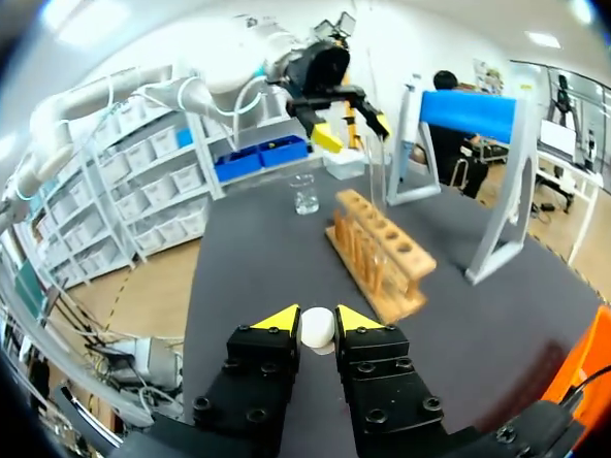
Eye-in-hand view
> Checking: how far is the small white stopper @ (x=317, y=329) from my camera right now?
9.4 centimeters
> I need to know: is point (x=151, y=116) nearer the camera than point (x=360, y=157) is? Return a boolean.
False
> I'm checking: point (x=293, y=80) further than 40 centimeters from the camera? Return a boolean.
False
